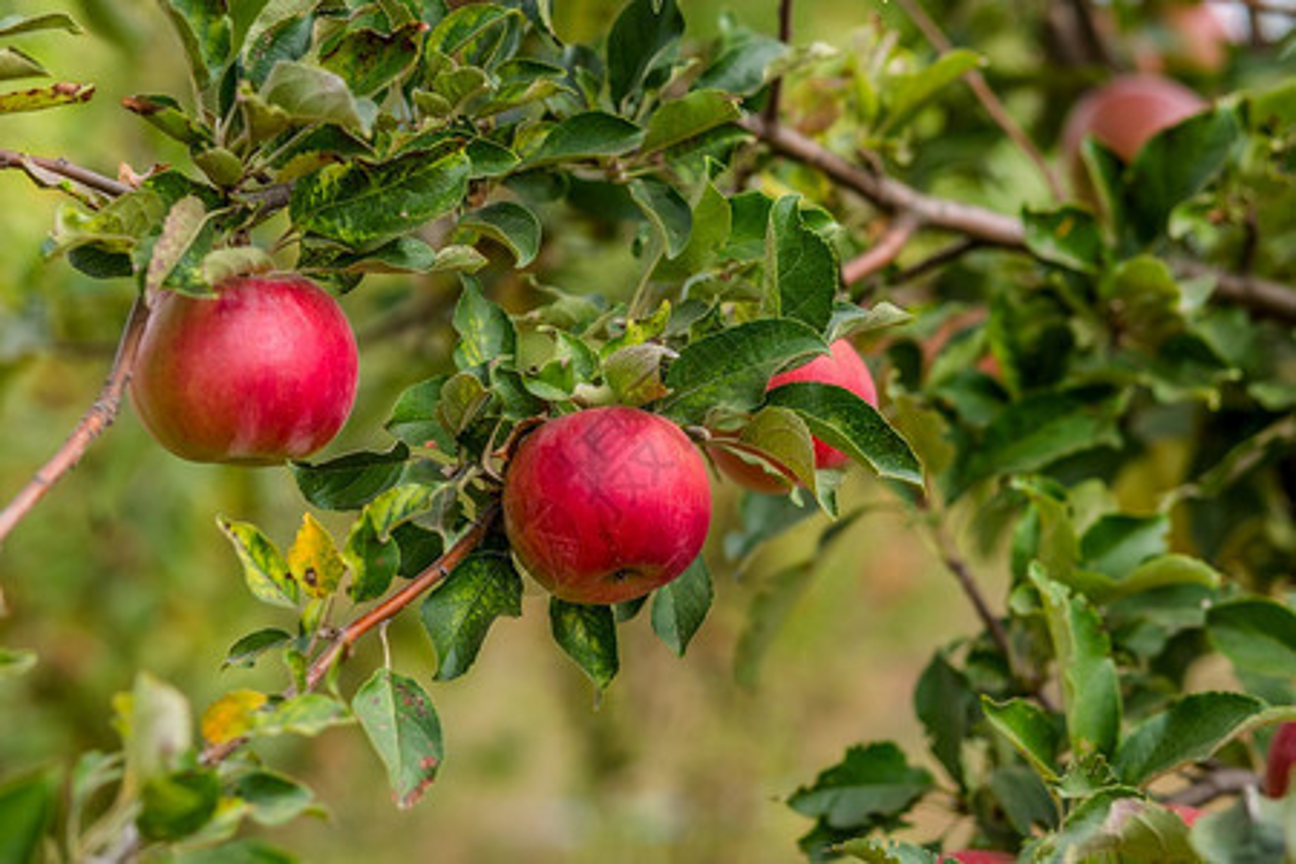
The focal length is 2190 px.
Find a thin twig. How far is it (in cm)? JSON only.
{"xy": [372, 620], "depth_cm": 72.6}
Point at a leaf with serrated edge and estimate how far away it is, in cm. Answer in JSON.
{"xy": [401, 732], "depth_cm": 72.9}
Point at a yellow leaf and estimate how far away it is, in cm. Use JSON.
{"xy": [315, 560], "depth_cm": 74.4}
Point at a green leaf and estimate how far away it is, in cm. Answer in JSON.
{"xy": [1081, 666], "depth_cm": 86.5}
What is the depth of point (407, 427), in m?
0.793
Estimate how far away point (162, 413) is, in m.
0.762
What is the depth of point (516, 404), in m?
0.772
